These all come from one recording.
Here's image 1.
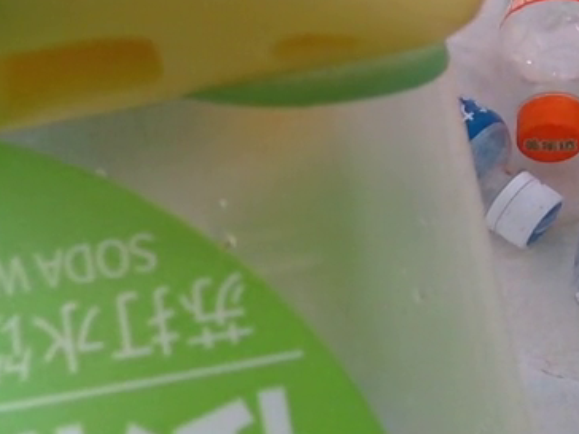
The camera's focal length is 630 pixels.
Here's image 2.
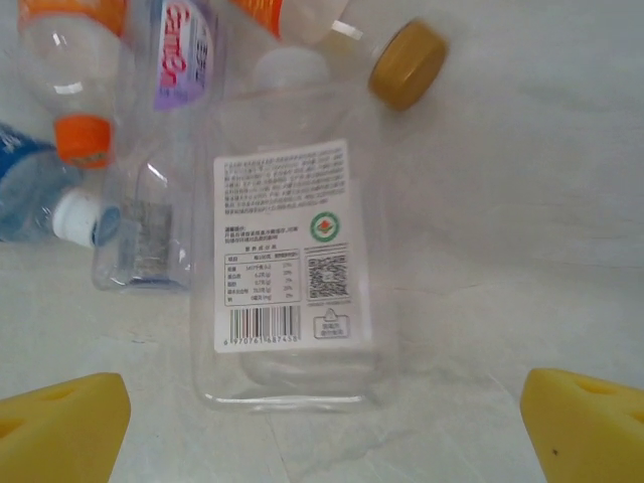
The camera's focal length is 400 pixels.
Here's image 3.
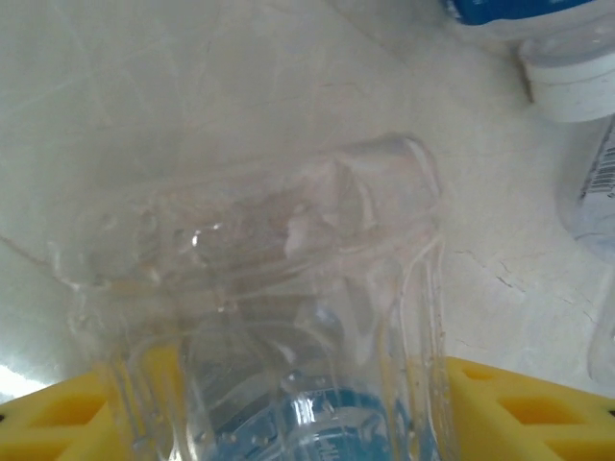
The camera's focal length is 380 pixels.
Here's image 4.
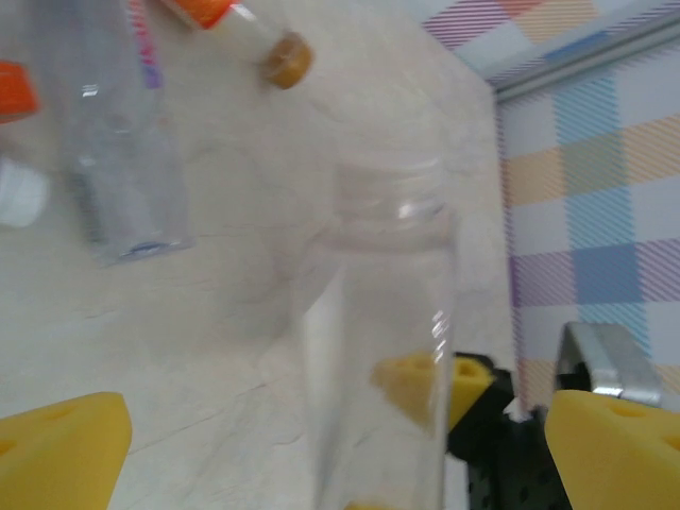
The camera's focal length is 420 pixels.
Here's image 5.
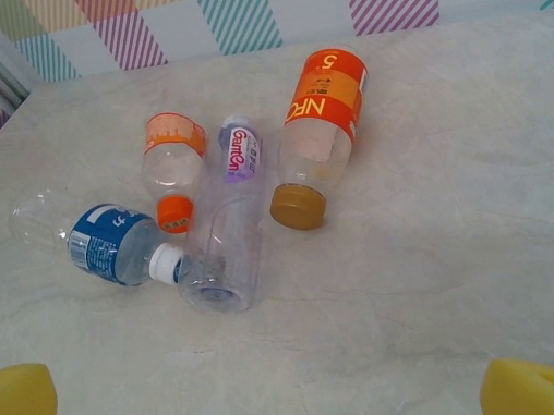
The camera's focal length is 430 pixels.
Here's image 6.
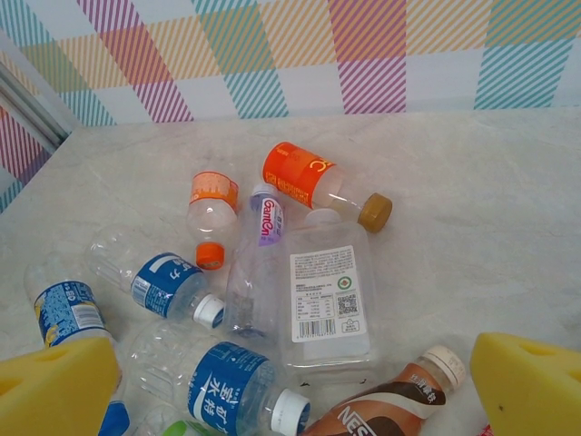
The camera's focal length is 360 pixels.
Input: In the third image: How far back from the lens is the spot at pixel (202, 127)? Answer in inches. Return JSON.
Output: {"estimate_in": 3.7}
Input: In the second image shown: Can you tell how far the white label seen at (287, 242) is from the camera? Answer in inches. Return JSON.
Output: {"estimate_in": 6.4}
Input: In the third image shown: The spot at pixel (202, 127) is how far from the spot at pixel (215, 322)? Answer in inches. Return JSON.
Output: {"estimate_in": 2.0}
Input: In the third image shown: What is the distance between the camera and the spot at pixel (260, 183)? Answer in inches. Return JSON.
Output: {"estimate_in": 4.0}
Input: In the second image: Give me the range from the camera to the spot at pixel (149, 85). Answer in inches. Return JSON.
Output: {"estimate_in": 7.5}
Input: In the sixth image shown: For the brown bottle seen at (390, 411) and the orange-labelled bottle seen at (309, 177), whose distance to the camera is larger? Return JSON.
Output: {"estimate": "orange-labelled bottle"}
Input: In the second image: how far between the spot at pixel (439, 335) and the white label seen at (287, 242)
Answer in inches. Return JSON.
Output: {"estimate_in": 3.5}
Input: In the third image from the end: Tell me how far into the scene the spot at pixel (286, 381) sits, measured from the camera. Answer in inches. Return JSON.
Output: {"estimate_in": 12.6}
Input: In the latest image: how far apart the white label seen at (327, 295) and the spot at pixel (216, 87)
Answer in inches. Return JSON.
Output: {"estimate_in": 15.5}
